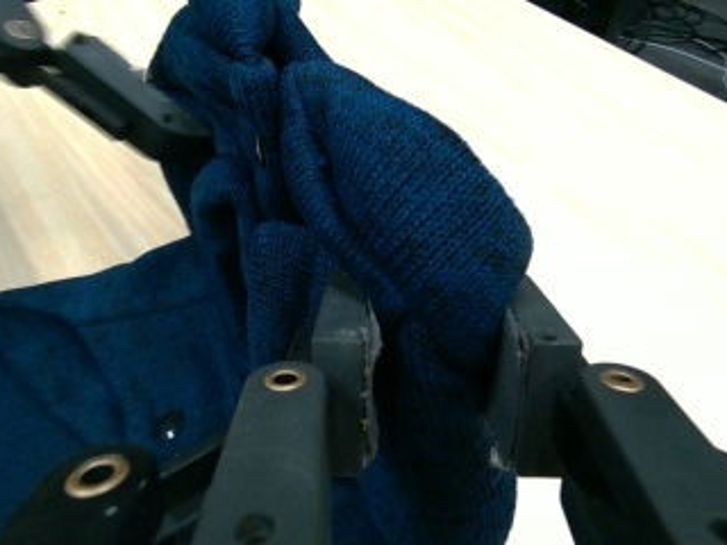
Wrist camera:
Prompt: Give an estimate of the distance between the point at (625,294) and the point at (532,180). [centimetres]
Response: Straight line: 9.1 cm.

Prompt: Give an estimate of the distance between the point at (585,453) and the point at (607,353). [centimetres]
Response: Straight line: 18.7 cm.

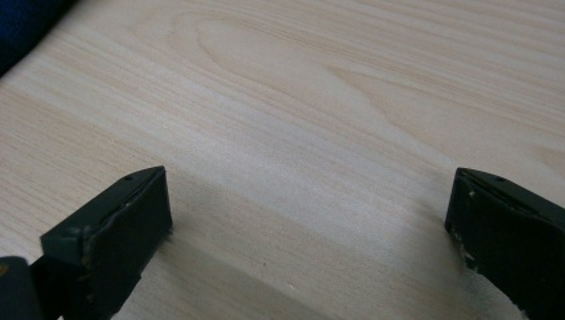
Prompt: Give an estimate of the distance between the point at (249,183) and the point at (288,219). [centimetres]
Response: Straight line: 2.0 cm.

Prompt: Give an estimate of the distance between the point at (61,179) and the point at (47,47). [centimetres]
Response: Straight line: 7.5 cm.

